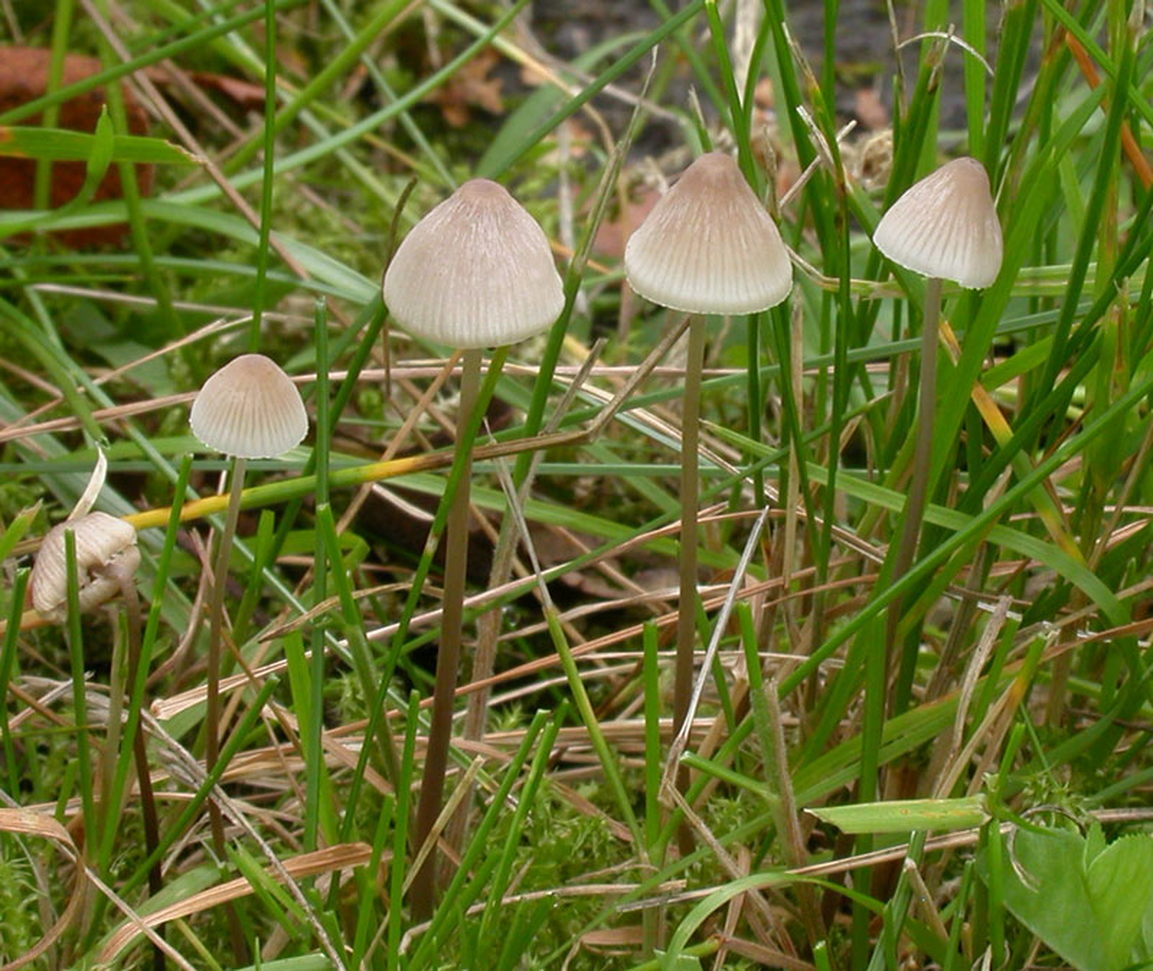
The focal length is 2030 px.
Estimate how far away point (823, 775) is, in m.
0.246
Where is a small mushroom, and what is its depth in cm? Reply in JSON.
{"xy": [469, 311], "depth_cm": 20.7}
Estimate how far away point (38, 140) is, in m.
0.291
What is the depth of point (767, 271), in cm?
21.3
